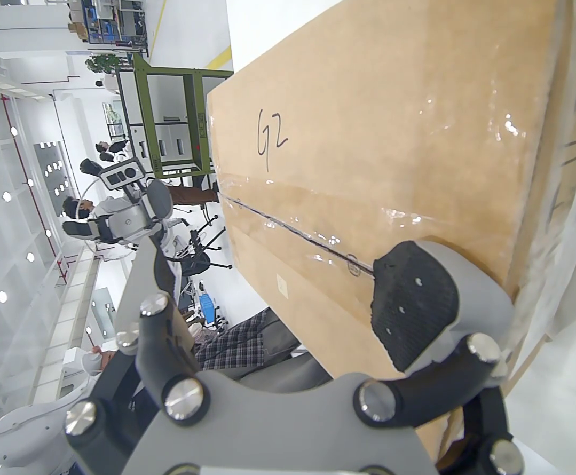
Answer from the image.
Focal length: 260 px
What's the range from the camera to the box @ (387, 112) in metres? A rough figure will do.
Approx. 0.1 m.

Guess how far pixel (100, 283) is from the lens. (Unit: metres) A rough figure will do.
Approx. 5.2 m.

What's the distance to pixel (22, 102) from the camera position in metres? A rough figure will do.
Approx. 4.4 m.

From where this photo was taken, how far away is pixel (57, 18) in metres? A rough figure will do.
Approx. 3.9 m.

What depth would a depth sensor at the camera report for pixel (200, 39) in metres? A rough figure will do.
Approx. 2.3 m.

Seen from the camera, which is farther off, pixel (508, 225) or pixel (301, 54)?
Pixel (301, 54).

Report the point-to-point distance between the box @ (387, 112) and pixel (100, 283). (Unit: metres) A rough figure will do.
Approx. 6.5 m.

